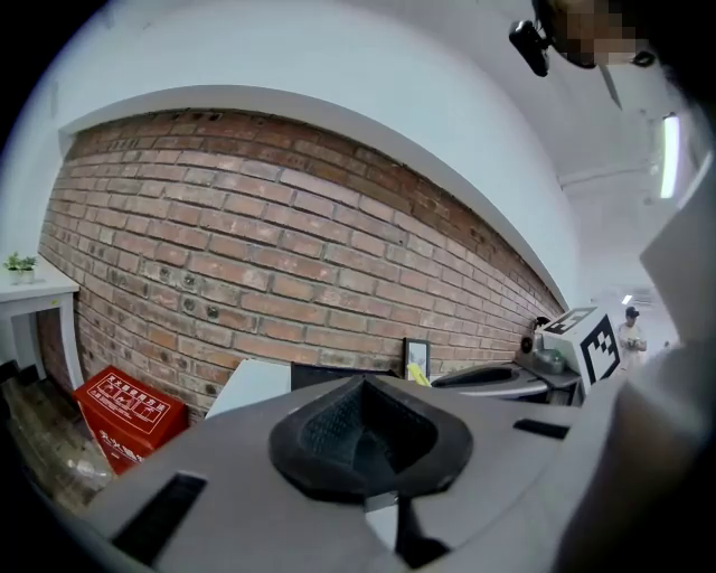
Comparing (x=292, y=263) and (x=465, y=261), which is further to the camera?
(x=465, y=261)

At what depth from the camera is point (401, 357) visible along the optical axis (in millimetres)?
539

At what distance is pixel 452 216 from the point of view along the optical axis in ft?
1.938

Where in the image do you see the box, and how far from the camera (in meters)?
(324, 375), 0.309 meters

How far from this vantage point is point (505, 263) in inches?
28.91

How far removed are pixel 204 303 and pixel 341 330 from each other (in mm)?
384

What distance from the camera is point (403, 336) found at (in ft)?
1.764

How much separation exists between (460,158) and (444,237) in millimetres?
284

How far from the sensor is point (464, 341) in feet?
2.112

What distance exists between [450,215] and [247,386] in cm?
82.6

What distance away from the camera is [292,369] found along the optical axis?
11.35 inches

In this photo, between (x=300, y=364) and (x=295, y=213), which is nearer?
(x=300, y=364)

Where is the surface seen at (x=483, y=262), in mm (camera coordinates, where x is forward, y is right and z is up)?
(666, 571, 114)

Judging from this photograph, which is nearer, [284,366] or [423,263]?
[284,366]

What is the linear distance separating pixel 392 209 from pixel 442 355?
1.877 feet

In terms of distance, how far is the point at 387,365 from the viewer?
52.4 cm

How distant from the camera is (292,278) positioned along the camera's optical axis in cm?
42.4

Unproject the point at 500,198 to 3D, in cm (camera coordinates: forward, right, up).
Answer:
(50.2, 55.6, 35.0)
